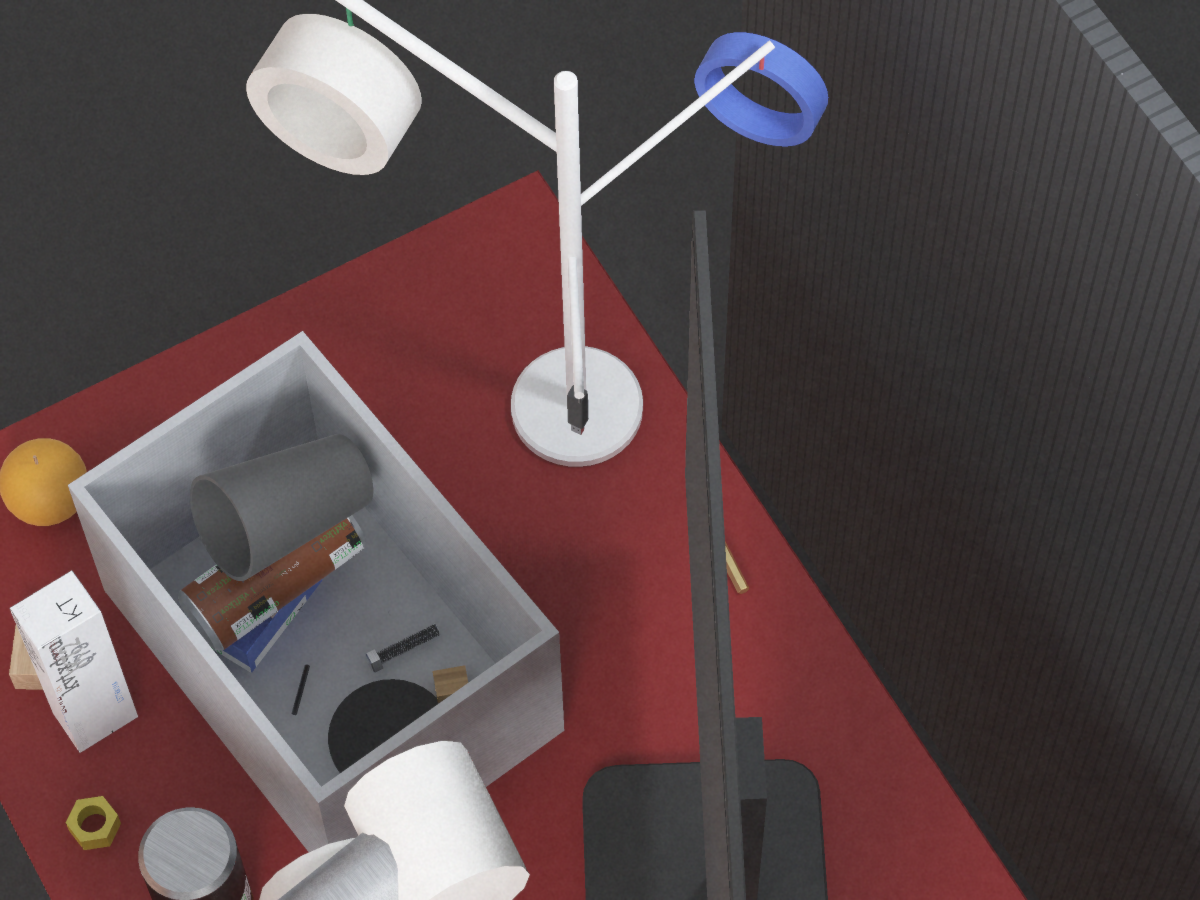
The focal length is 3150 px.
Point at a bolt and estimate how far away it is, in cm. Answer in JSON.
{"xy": [399, 648], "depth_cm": 229.6}
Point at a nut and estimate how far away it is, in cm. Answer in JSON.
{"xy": [87, 810], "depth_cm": 224.3}
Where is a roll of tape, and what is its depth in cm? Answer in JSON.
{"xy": [752, 113], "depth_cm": 223.0}
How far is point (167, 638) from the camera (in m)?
2.211
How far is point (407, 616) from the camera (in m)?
2.320
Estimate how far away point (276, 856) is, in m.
2.236
